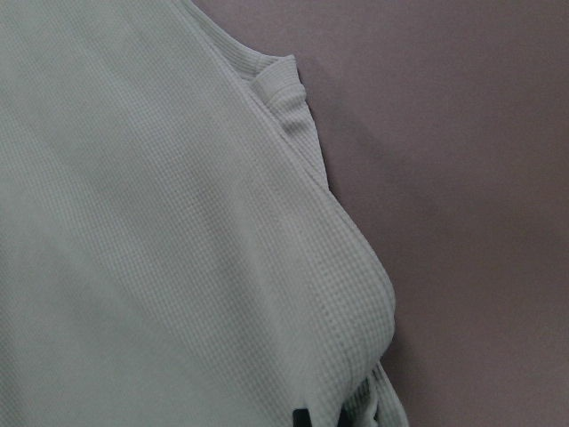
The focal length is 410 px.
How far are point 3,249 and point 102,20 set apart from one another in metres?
0.143

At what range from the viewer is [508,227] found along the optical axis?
194 mm

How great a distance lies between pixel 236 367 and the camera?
7.03 inches

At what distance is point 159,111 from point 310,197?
0.100 m

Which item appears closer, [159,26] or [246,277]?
[246,277]

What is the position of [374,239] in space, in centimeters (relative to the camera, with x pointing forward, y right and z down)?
(20.5, 4.4, 1.4)

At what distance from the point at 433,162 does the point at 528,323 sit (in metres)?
0.087

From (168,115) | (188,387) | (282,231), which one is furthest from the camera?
(168,115)

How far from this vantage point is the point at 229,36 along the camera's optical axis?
0.221m

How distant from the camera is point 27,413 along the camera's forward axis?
0.225m

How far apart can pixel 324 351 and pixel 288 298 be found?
27 mm

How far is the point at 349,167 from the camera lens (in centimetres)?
20.8

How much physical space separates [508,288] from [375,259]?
77 millimetres

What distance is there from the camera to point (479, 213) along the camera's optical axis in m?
0.197

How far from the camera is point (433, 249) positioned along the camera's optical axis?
200 mm

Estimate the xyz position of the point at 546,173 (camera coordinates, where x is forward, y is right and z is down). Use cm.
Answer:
(19.3, 12.3, -1.8)

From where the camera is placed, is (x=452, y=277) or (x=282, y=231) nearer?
(x=282, y=231)

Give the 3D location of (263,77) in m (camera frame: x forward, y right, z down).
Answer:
(0.216, -0.012, -0.071)

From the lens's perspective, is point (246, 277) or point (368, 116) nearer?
point (246, 277)

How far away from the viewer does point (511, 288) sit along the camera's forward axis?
193mm

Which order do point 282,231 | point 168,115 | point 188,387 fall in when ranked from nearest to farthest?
point 282,231, point 188,387, point 168,115

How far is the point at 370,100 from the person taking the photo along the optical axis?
20.8cm

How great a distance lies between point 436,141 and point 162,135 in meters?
0.138
